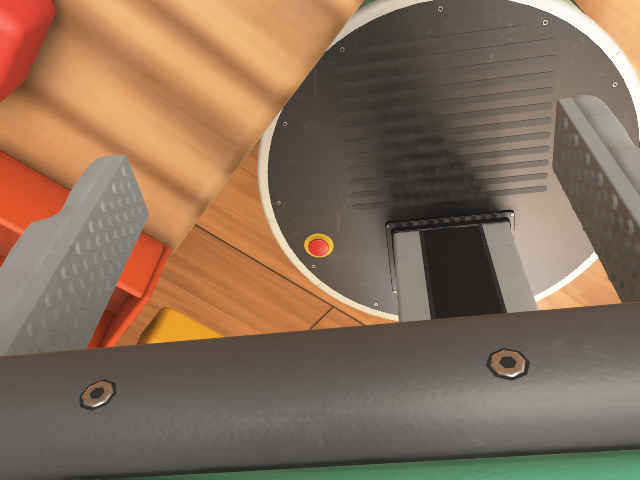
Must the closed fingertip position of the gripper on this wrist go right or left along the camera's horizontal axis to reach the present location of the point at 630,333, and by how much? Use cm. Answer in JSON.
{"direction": "right", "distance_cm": 3.2}

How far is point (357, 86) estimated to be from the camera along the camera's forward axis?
837mm

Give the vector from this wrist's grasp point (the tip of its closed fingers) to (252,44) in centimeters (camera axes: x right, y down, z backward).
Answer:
(-4.2, -8.7, -17.5)

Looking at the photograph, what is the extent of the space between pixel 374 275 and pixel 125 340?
0.797 metres

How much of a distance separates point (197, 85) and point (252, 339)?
0.298 meters

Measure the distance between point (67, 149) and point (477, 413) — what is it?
370mm

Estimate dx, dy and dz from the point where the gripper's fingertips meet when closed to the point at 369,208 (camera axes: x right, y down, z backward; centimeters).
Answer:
(7.2, -2.8, -78.6)

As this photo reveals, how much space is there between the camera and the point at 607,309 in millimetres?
75

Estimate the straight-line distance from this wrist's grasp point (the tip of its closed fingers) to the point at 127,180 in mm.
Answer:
56

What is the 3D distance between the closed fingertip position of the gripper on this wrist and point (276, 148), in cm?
74.8

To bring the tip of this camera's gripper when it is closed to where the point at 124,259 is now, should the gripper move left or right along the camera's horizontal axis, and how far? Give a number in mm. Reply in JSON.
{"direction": "left", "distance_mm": 55}

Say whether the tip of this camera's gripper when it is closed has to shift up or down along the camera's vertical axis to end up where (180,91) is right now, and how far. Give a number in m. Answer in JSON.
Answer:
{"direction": "up", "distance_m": 0.065}

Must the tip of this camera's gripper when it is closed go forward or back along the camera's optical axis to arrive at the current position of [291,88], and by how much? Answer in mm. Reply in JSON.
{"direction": "forward", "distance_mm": 194}

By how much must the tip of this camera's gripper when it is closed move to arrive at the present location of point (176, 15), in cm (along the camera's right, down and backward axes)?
(-8.2, -10.0, -16.8)

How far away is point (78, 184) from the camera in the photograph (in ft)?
0.504

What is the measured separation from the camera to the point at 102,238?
145 millimetres

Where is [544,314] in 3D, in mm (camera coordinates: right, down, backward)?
(28, 9, -76)

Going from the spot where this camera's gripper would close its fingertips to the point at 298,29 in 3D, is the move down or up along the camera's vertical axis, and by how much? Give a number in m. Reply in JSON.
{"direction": "up", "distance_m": 0.093}

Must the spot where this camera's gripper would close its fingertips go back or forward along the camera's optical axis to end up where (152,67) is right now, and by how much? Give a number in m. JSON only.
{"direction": "forward", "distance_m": 0.186}

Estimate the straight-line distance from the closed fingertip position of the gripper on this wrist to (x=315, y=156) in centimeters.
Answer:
74.8
